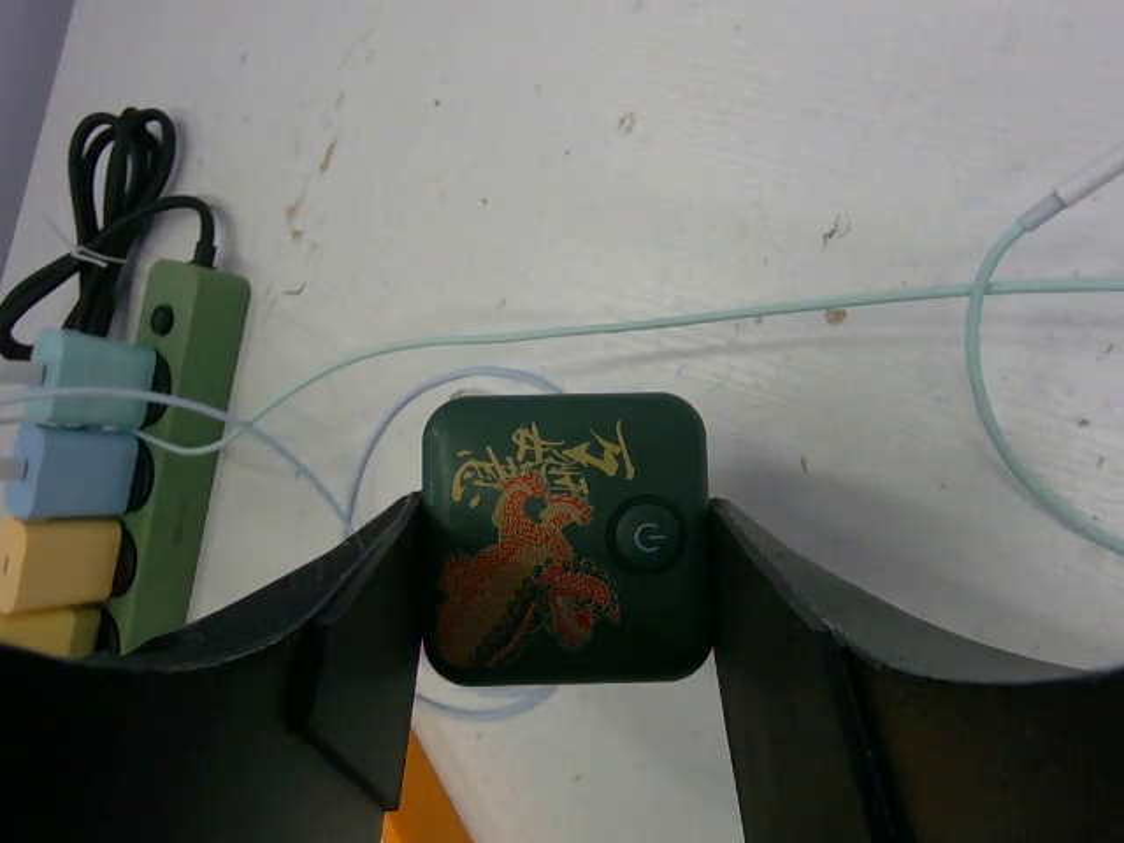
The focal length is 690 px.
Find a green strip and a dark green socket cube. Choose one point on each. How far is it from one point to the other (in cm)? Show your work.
Green strip: at (183, 441), depth ≈ 34.1 cm
Dark green socket cube: at (562, 536), depth ≈ 13.1 cm
Difference across the image ≈ 19.3 cm
Depth difference = 34.1 - 13.1 = 21.0 cm
Straight-line distance = sqrt(difference across the image^2 + depth difference^2) = sqrt(19.3^2 + 21.0^2) = 28.5 cm
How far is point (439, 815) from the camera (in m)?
0.26
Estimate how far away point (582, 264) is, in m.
0.26
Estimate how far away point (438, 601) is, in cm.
13.0
